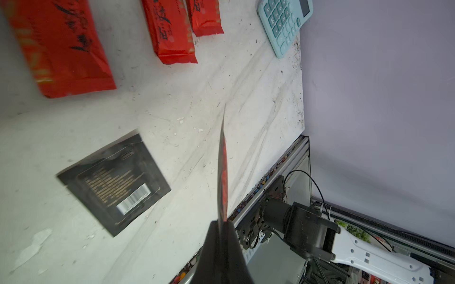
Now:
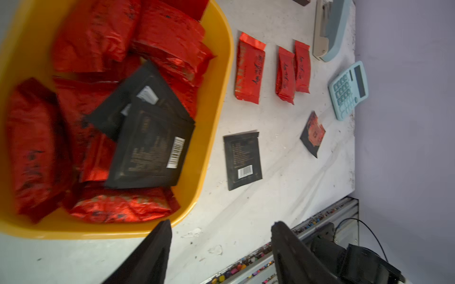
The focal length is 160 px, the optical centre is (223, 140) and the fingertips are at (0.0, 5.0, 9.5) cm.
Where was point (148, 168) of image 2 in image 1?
out of view
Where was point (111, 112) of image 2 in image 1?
out of view
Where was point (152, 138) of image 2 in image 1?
out of view
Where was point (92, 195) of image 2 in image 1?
out of view
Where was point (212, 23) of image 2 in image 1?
out of view
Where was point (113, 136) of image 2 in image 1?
out of view
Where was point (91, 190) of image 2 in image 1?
out of view
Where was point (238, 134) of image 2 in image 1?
[94, 155]
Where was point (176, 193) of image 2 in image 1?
out of view
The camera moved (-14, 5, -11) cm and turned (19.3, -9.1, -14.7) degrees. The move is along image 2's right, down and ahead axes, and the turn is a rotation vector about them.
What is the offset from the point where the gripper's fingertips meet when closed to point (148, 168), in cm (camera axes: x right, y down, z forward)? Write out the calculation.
Match in image 1: out of view, so can't triangulate
Depth: about 16.1 cm
Right of the camera = (x - centre x) * depth / focal length = (148 - 223) * 16.1 / 160 = -7.5 cm
Down from the camera = (y - centre y) * depth / focal length = (168 - 140) * 16.1 / 160 = 2.8 cm
Offset = (right, down, depth) - fingertips = (-7.5, 2.8, 16.1) - (0.0, 5.0, 9.5) = (-7.5, -2.2, 6.6) cm
Would closing now pinch that exact spot? no
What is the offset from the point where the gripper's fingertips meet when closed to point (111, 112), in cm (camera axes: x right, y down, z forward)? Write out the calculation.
Match in image 1: out of view, so can't triangulate
Depth: about 13.8 cm
Right of the camera = (x - centre x) * depth / focal length = (111 - 223) * 13.8 / 160 = -9.7 cm
Down from the camera = (y - centre y) * depth / focal length = (112 - 140) * 13.8 / 160 = -2.4 cm
Offset = (right, down, depth) - fingertips = (-9.7, -2.4, 13.8) - (0.0, 5.0, 9.5) = (-9.7, -7.4, 4.3) cm
Would closing now pinch that exact spot? no
